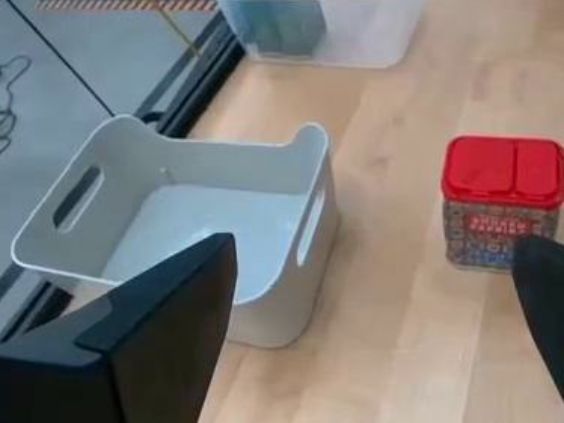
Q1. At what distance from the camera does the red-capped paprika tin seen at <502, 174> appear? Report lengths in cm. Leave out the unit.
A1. 27.2

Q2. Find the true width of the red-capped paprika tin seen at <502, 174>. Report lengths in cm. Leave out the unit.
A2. 6.2

